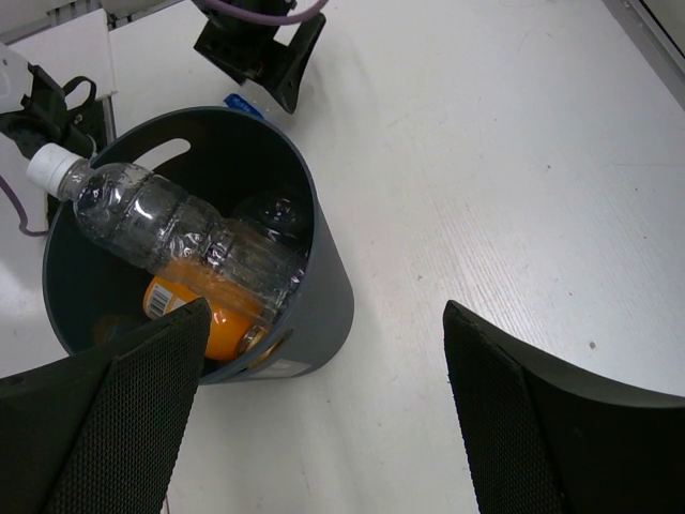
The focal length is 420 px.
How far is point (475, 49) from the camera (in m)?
0.56
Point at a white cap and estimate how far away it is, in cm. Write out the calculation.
Position in the image: (50, 163)
Opposite edges: (38, 185), (63, 149)
Span in the image = sqrt((63 - 38)^2 + (185 - 149)^2) = 44 px
Actual span ≈ 2.8 cm
Depth = focal length * actual span / span in the image = 420 * 2.8 / 44 = 26.7 cm
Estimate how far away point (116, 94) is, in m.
0.65
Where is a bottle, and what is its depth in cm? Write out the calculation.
Position in the image: (134, 213)
Opposite edges: (138, 267), (183, 190)
Span in the image = sqrt((183 - 138)^2 + (267 - 190)^2) = 89 px
Actual span ≈ 6.1 cm
Depth = focal length * actual span / span in the image = 420 * 6.1 / 89 = 28.8 cm
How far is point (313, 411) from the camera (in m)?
0.46
